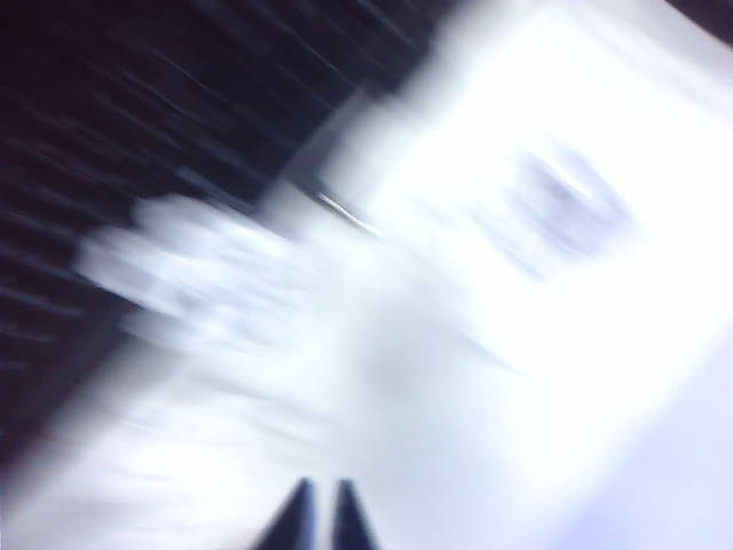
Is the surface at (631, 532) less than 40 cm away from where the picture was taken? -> yes
